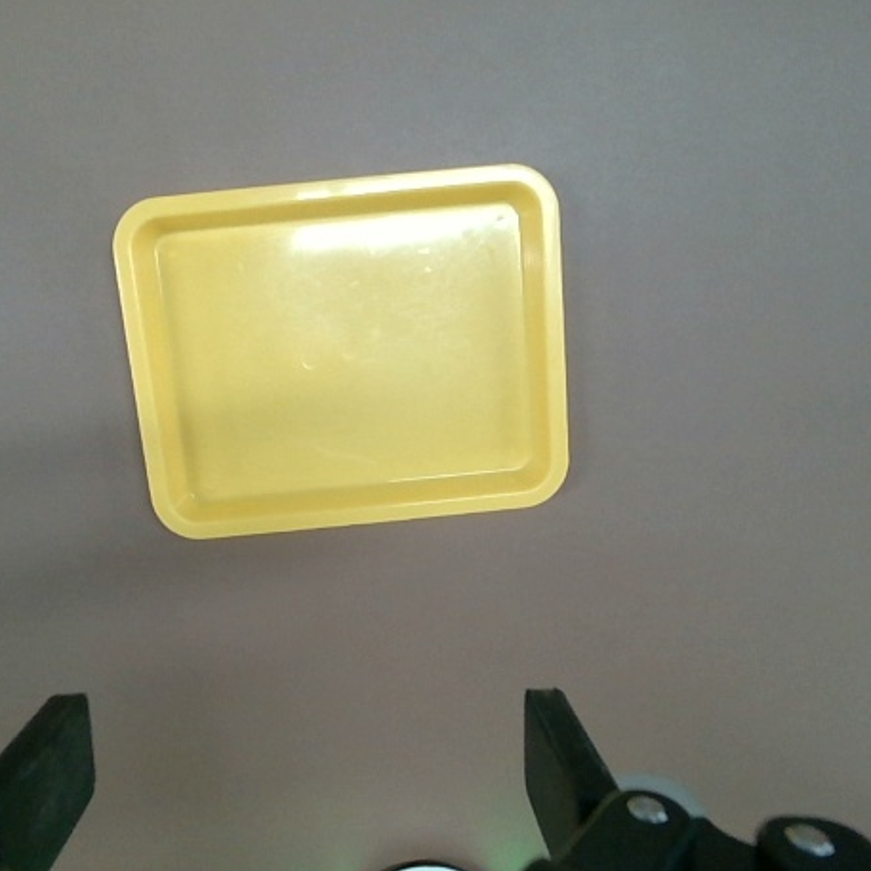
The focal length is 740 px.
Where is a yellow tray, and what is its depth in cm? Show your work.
Pixel: (345, 345)
Edges: (133, 372), (560, 332)
Size in pixels = sqrt((560 - 133)**2 + (372 - 332)**2) = 429 px
Actual size ~ 33.1 cm
Distance from the camera = focal length * actual size / size in pixels = 740 * 33.1 / 429 = 57.1 cm
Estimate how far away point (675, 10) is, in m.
0.542
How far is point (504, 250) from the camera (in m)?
0.577
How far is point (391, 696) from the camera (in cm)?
64.7
